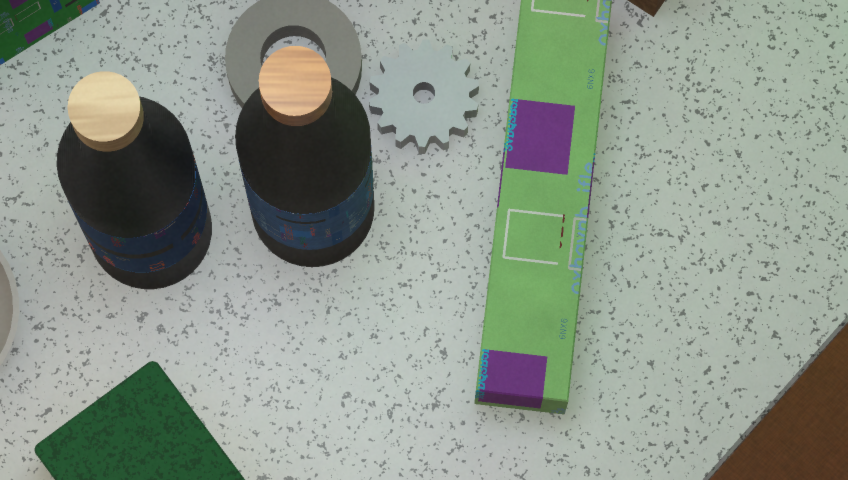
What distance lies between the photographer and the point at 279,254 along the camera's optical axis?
1504 millimetres

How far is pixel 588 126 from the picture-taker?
1488mm

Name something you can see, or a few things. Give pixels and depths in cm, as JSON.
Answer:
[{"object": "box", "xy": [543, 205], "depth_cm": 148.0}]

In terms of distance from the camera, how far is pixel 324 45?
1.52m

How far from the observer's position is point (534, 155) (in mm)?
1485

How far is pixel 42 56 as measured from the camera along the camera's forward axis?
1534 millimetres

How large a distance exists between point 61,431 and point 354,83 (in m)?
0.22

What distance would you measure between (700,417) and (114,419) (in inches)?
11.00

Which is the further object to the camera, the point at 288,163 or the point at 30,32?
the point at 30,32

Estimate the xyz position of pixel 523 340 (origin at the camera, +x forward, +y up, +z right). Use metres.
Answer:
(1.466, -0.047, 0.047)

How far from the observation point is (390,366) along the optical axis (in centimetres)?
150.2

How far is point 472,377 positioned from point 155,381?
154 mm

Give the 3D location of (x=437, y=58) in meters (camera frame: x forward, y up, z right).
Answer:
(1.520, 0.088, 0.007)

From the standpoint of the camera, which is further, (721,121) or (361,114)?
(721,121)

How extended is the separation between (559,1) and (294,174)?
8.12 inches

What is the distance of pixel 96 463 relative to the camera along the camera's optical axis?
1.45 m

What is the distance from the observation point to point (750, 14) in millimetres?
1540
